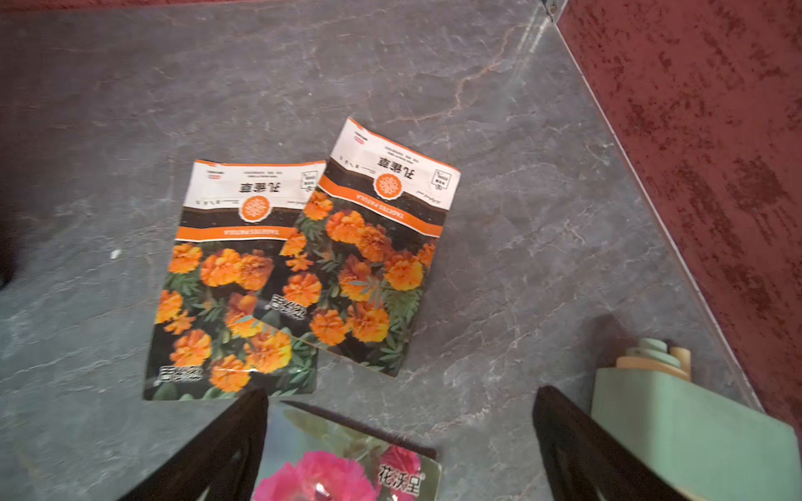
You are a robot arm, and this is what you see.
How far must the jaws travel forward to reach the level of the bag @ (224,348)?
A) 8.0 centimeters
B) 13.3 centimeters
A
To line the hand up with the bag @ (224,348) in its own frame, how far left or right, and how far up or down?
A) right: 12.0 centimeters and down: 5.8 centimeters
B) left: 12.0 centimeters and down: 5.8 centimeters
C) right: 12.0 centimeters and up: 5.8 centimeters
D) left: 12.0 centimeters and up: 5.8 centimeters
B
